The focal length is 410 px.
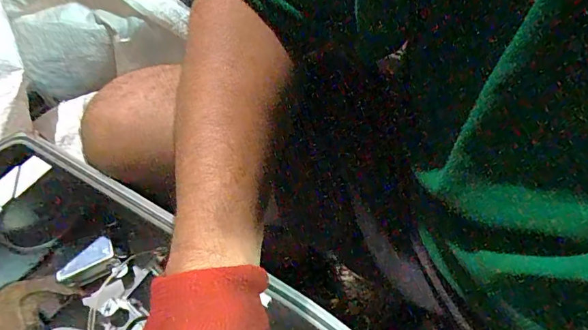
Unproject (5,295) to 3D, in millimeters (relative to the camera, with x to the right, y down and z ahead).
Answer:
(-266, 121, 382)

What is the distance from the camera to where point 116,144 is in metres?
0.342

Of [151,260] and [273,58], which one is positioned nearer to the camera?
[273,58]

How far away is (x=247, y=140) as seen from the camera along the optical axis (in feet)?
0.864

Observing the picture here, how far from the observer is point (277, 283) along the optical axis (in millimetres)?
301

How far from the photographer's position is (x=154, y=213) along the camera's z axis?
33.5cm

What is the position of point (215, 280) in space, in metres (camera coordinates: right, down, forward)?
(-0.037, 0.055, 0.198)

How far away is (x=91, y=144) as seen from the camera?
35.4cm

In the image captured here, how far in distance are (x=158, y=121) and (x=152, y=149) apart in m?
0.024

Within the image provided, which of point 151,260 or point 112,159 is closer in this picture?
point 112,159

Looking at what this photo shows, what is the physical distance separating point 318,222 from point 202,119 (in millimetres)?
170

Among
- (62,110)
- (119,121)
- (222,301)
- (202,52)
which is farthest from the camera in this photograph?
(62,110)

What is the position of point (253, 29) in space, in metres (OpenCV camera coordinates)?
(-0.029, -0.097, 0.295)

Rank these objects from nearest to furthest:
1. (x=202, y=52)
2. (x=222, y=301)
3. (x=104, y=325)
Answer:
1. (x=222, y=301)
2. (x=202, y=52)
3. (x=104, y=325)

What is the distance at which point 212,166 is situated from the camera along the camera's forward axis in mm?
240

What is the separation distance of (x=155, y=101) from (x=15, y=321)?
244 mm

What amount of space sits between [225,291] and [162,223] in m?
0.154

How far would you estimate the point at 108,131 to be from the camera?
1.122ft

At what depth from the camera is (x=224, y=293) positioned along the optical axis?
194 mm

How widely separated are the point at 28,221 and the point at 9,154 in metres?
0.074

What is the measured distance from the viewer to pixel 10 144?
1.232 ft

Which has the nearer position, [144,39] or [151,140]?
[151,140]

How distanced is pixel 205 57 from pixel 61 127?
35.0cm
